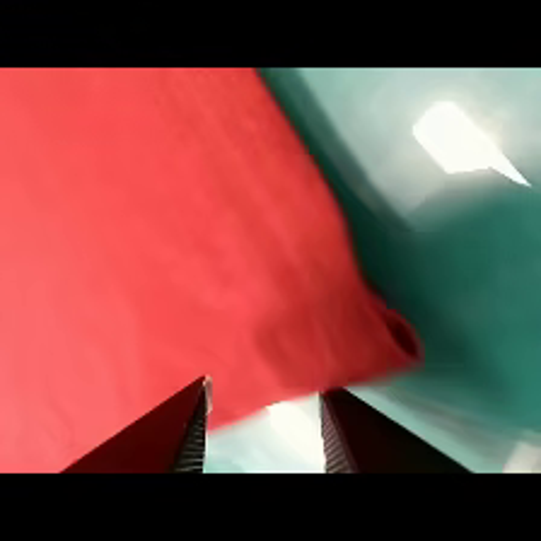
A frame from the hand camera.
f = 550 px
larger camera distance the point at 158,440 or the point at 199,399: The point at 199,399.
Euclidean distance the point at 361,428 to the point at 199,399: 0.04 m.
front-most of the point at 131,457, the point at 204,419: The point at 131,457.
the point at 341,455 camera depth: 0.14 m.
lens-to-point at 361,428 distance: 0.13 m.
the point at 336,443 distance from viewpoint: 0.14 m.
